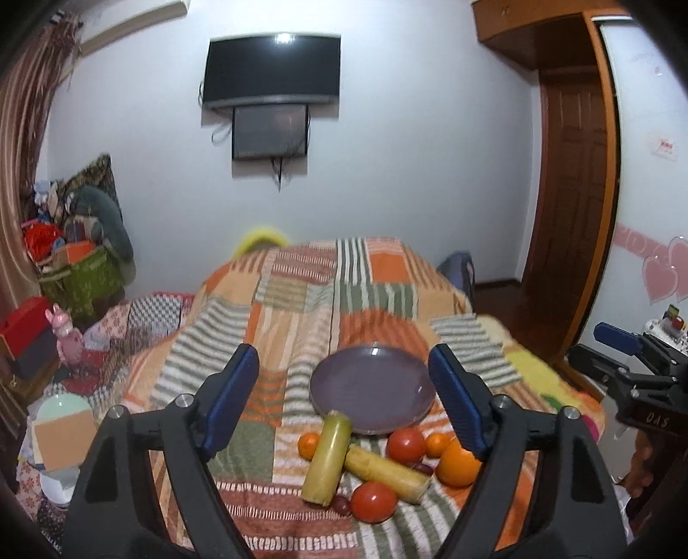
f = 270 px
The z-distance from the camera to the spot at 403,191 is 60.1 inches.
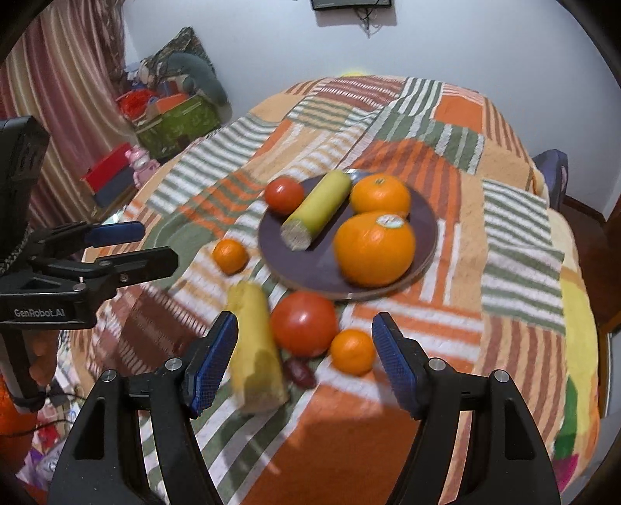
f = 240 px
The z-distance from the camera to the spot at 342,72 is 39.6 inches.
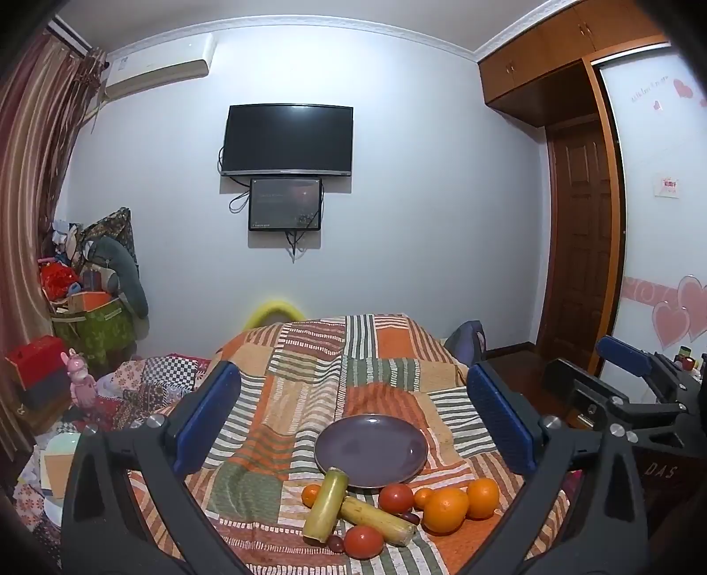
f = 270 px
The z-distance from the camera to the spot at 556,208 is 67.9 inches.
